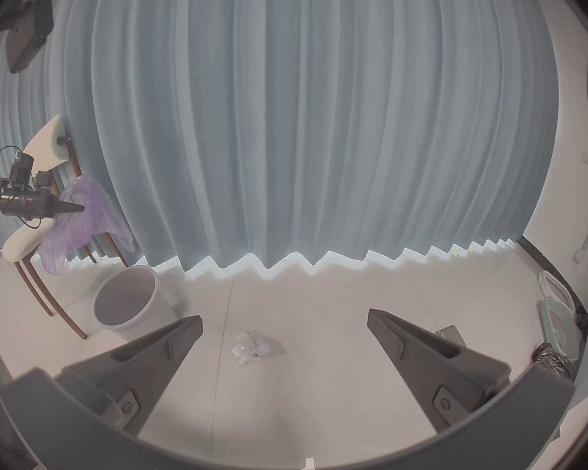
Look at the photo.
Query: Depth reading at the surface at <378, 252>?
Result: Around 83 centimetres.
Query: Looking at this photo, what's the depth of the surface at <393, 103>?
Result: About 43 centimetres from the camera.
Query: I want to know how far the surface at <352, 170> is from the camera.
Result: 58 centimetres or so.
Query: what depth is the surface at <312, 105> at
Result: Approximately 45 centimetres.
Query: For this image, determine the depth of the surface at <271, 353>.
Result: Around 48 centimetres.
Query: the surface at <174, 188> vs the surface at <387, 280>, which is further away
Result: The surface at <387, 280> is further away.
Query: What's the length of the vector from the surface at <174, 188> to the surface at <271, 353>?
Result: It's about 64 centimetres.
